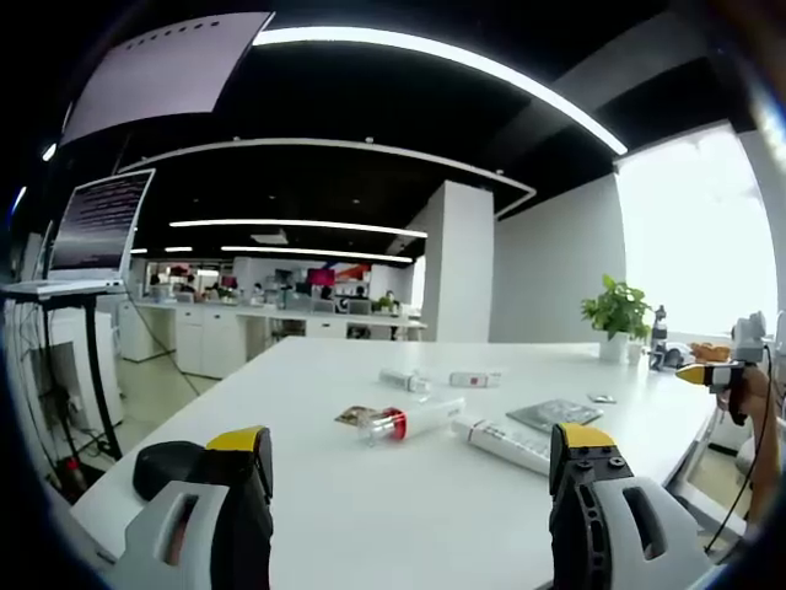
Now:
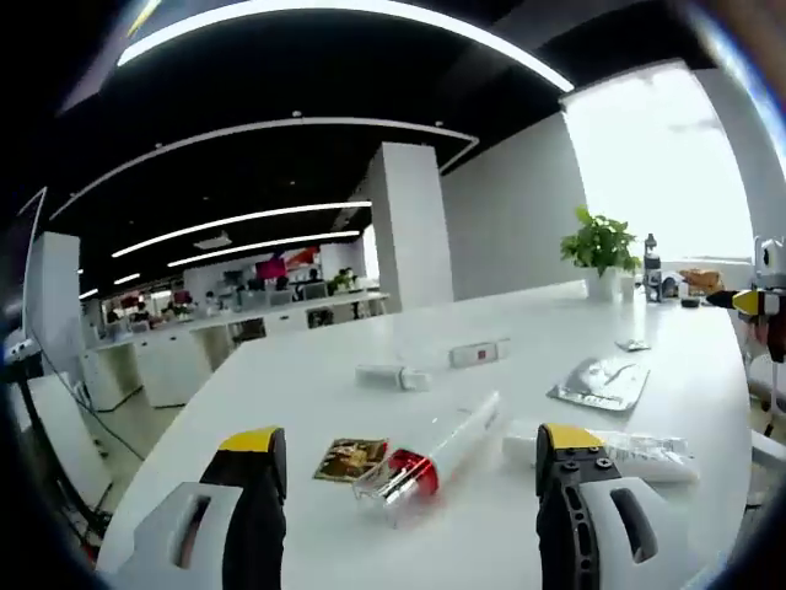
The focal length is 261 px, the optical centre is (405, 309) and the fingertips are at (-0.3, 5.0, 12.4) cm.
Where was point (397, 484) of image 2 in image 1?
[383, 423]
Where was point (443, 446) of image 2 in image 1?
[416, 412]
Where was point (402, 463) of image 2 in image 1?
[390, 413]
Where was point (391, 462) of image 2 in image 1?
[383, 412]
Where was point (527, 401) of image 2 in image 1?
[489, 413]
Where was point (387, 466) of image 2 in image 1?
[381, 413]
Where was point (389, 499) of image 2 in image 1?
[376, 428]
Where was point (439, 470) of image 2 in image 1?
[409, 424]
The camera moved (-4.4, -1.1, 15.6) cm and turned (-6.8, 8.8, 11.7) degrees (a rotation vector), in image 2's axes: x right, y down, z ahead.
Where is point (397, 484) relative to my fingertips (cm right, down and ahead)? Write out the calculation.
In image 1: (383, 423)
Lens distortion: too large to triangulate
Depth ≈ 15.2 cm
Right of the camera ≈ -0.6 cm
Down from the camera ≈ 12.1 cm
Offset = (right, down, depth) − fingertips = (-0.6, 12.1, 15.2) − (-0.3, 5.0, 12.4) = (-0.3, 7.1, 2.8) cm
Between the fingers? no
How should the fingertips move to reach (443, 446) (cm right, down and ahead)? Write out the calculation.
In image 1: (416, 412)
Lens distortion: too large to triangulate
Depth ≈ 18.2 cm
Right of the camera ≈ 3.0 cm
Down from the camera ≈ 10.6 cm
Offset = (right, down, depth) − fingertips = (3.0, 10.6, 18.2) − (-0.3, 5.0, 12.4) = (3.3, 5.6, 5.8) cm
Between the fingers? no
